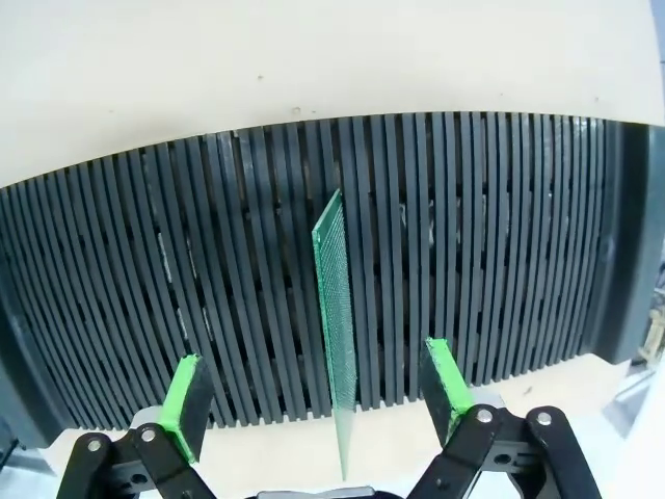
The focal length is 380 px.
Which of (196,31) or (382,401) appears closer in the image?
(196,31)

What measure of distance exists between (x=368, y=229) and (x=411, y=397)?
120 millimetres

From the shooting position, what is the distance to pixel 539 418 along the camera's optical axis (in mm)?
87

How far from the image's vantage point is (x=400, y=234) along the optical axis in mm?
198

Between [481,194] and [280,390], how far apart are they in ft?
0.54

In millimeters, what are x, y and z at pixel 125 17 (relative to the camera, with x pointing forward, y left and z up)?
(155, 116, 135)

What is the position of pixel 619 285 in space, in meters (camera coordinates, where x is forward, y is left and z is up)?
(0.212, -0.203, -0.019)

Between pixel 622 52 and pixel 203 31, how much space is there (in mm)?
292

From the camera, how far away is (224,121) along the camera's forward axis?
7.25 inches

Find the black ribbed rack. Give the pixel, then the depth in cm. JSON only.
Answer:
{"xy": [489, 260], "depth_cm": 20.4}

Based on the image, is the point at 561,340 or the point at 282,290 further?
the point at 561,340

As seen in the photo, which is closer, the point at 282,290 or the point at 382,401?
the point at 282,290

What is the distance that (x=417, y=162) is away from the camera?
0.18 m

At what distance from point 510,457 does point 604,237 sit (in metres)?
0.20

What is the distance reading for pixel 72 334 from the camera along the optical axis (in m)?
0.19

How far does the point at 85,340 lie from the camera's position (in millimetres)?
191

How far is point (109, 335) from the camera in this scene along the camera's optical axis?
0.638 feet

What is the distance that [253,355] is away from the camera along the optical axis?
0.21 m
